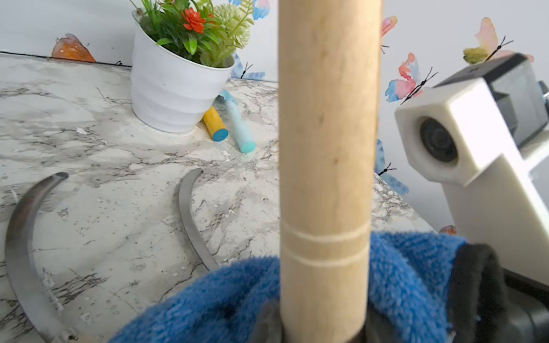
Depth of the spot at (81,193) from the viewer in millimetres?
about 337 mm
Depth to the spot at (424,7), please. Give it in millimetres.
about 609 mm
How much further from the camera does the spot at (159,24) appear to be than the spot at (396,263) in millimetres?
about 305 mm
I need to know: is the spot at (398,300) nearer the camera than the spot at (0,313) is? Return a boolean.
true
